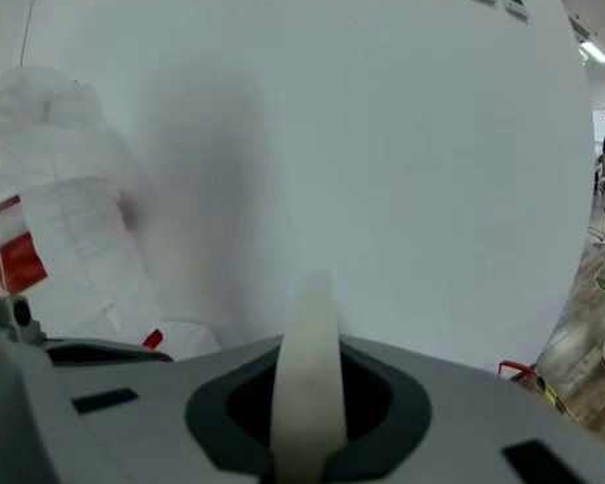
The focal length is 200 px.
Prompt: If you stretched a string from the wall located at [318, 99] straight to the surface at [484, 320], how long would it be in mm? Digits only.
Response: 636

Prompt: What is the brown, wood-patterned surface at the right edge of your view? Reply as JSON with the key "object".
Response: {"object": "floor"}

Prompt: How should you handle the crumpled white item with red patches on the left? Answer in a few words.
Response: Pinch a loose fold gently.

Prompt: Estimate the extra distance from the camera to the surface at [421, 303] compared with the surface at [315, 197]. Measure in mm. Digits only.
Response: 68

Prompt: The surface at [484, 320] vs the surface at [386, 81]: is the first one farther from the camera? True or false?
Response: true

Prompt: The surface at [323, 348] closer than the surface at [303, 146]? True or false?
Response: true

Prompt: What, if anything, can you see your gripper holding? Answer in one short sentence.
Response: I can't see anything held in my gripper.

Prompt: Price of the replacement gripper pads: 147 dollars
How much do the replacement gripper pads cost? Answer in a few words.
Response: 147 dollars

